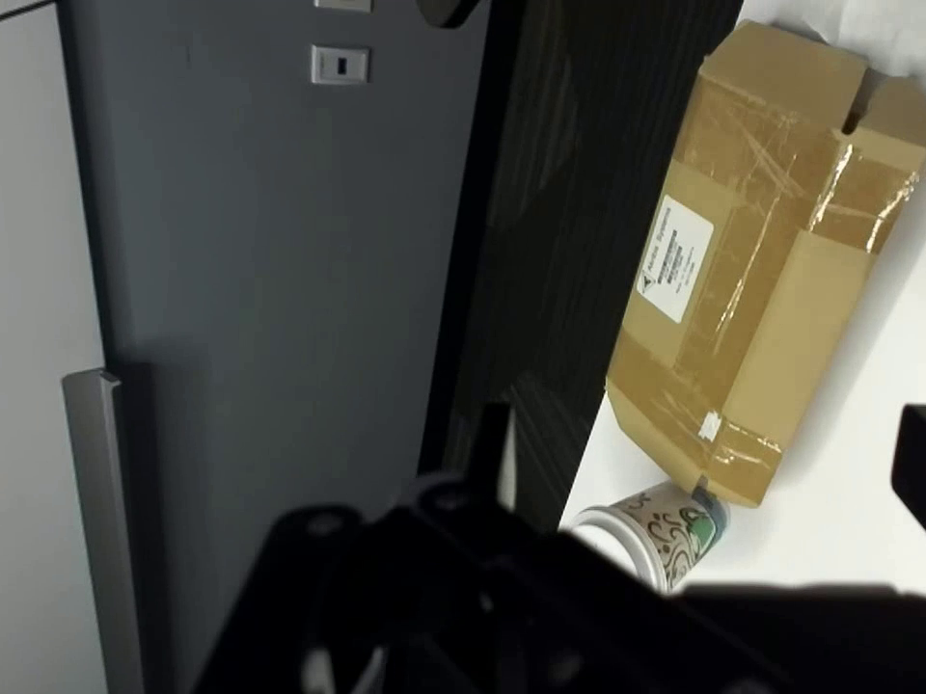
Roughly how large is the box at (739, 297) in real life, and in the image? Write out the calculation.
Actual size ≈ 29.3 cm
Edge pixels: (670, 475), (837, 49)
Size in the image = sqrt((837 - 670)^2 + (475 - 49)^2) = 458 px
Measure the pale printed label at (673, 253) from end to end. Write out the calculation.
Actual size ≈ 7.1 cm
Edge pixels: (656, 306), (689, 209)
Size in the image = sqrt((689 - 656)^2 + (306 - 209)^2) = 102 px
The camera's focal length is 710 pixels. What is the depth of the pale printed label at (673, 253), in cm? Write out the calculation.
Depth = focal length * actual size / size in the image = 710 * 7.1 / 102 = 49.4 cm
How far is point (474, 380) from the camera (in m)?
2.008
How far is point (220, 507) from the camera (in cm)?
171.1
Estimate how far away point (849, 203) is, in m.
0.371
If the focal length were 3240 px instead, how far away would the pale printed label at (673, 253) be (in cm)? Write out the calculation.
Depth = focal length * actual size / size in the image = 3240 * 7.1 / 102 = 225.5 cm
